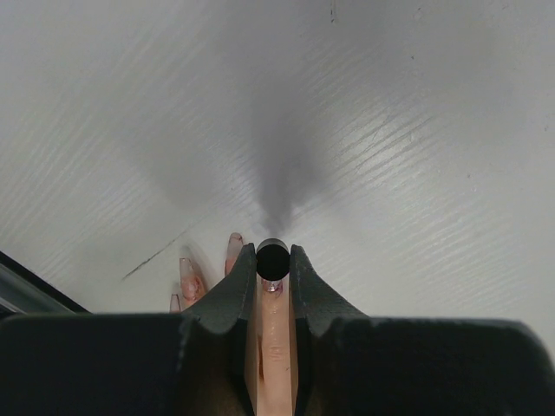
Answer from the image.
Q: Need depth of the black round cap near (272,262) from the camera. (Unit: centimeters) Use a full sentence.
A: In camera coordinates, the black round cap near (272,262) has a depth of 14.8 cm.
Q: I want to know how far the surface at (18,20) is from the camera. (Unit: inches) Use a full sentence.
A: The estimated depth of the surface at (18,20) from the camera is 5.0 in.
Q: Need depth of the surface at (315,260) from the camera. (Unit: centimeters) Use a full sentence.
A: In this image, the depth of the surface at (315,260) is roughly 17.4 cm.
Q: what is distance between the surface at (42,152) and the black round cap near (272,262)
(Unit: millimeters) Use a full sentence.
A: A straight line from the surface at (42,152) to the black round cap near (272,262) would be 117 mm long.
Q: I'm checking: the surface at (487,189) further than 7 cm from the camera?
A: Yes
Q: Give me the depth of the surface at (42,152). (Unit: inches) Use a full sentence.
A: Seen from the camera, the surface at (42,152) lies at a depth of 6.1 in.
